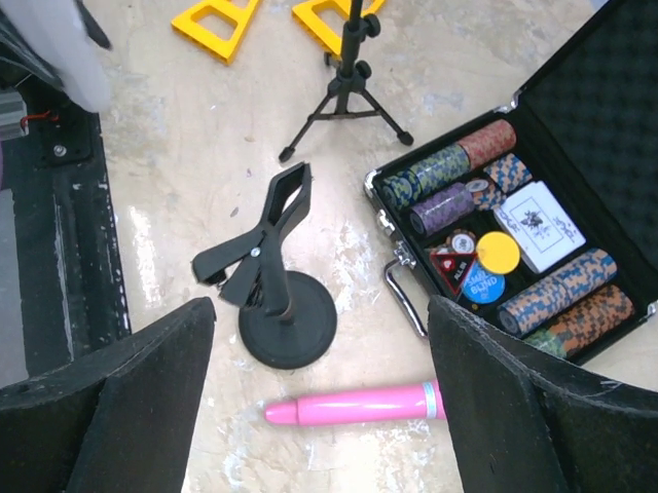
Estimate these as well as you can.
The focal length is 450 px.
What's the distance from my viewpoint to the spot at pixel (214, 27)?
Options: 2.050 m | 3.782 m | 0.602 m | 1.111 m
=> 0.602 m
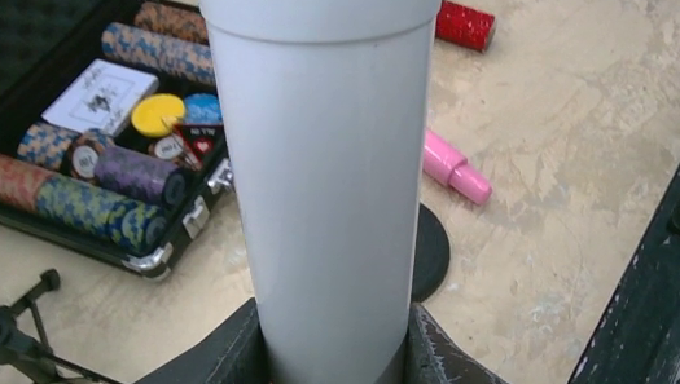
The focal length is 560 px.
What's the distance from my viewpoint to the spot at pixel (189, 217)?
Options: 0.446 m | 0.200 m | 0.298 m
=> 0.446 m
